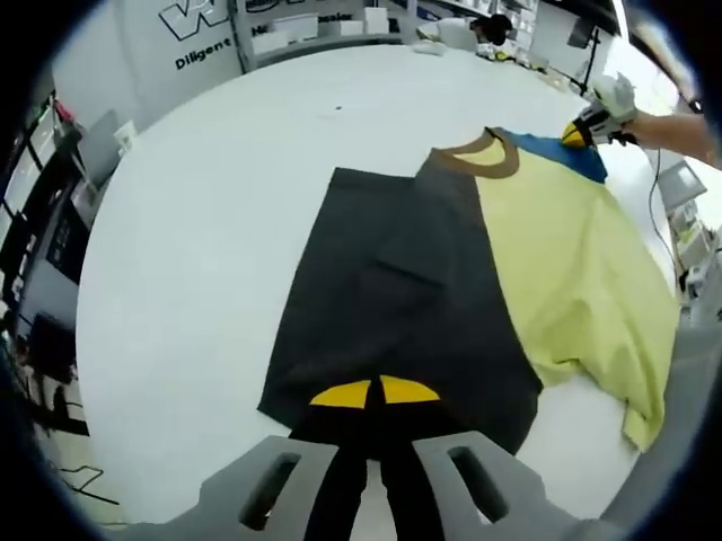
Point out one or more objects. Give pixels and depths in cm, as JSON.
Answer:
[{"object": "brown collar", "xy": [481, 158], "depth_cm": 21.6}, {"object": "white table", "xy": [203, 259], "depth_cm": 16.6}]

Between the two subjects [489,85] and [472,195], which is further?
[489,85]

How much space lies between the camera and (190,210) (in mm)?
196

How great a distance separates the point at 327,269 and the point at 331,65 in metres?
0.60

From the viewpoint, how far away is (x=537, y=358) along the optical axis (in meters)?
0.12

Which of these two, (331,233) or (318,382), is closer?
(318,382)

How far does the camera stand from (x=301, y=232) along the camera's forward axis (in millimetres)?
175

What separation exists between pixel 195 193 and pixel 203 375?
196 millimetres

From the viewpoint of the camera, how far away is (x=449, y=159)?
8.32 inches

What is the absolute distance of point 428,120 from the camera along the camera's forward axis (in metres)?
0.26

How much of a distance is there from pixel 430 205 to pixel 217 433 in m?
0.23

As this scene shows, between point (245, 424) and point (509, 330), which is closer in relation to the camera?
point (245, 424)

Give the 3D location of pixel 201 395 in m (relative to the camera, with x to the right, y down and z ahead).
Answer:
(-0.110, 0.084, 0.116)

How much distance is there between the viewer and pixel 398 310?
13.7 cm

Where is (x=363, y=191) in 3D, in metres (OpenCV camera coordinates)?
(-0.001, -0.066, 0.193)

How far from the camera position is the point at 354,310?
138 mm

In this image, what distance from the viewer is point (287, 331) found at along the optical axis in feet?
0.46

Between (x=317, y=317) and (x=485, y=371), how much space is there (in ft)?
0.35
